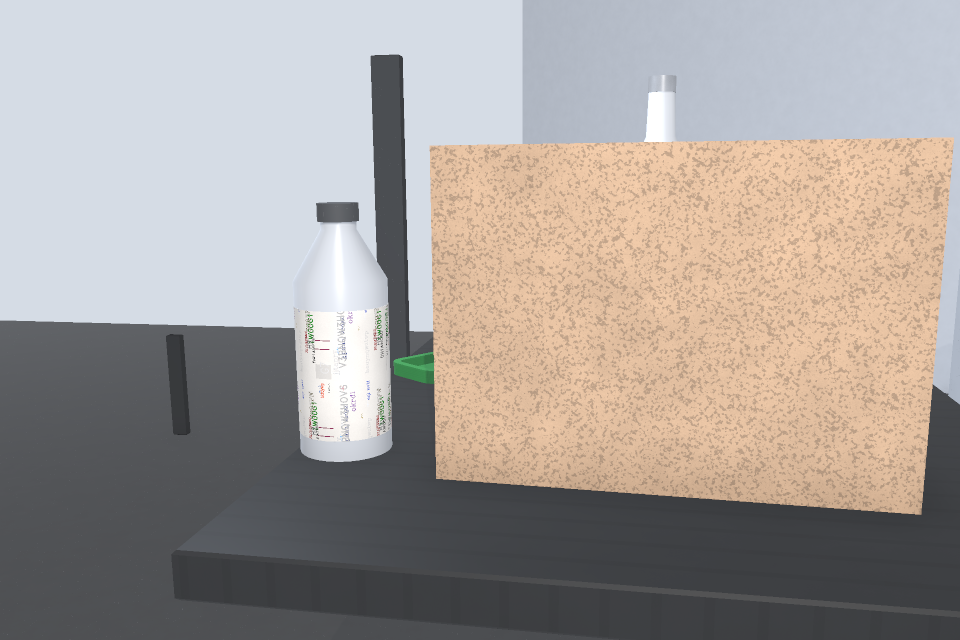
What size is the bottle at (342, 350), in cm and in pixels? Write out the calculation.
Physical span ≈ 18.4 cm
Opposite edges: (337, 202), (346, 461)
Apparent span = √((346 - 337)² + (461 - 202)²) = 259 px
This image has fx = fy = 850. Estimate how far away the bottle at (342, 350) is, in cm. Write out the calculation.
Depth = focal length × physical span / apparent span = 850 × 18.4 / 259 = 60.4 cm
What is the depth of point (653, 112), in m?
0.921
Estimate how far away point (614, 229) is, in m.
0.518
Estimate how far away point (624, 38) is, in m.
5.337
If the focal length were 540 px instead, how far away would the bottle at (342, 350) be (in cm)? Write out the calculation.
Depth = focal length × physical span / apparent span = 540 × 18.4 / 259 = 38.4 cm
